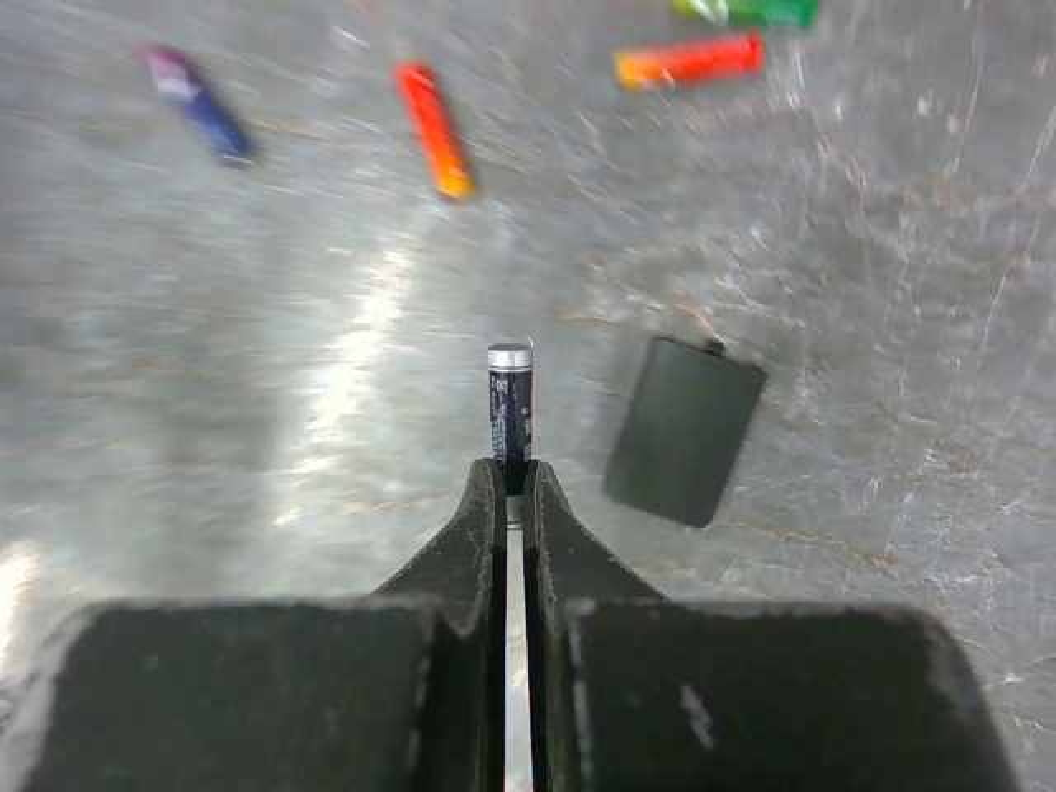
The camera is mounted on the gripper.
Operator: Edge to edge, how wide is the black battery at [695, 400]?
Robot: 3.8 centimetres.
Operator: How far apart, point to point, are the round dark battery at [507, 358] and the purple-blue battery at [177, 81]?
Robot: 16.1 centimetres.
Operator: Give me the longest visible dimension of the black battery at [695, 400].
Robot: 6.1 centimetres.
Operator: Which is farther out, the round dark battery at [507, 358] or the purple-blue battery at [177, 81]?
Robot: The purple-blue battery.
Operator: Along its longest axis, how long is the round dark battery at [507, 358]?
Robot: 3.3 centimetres.
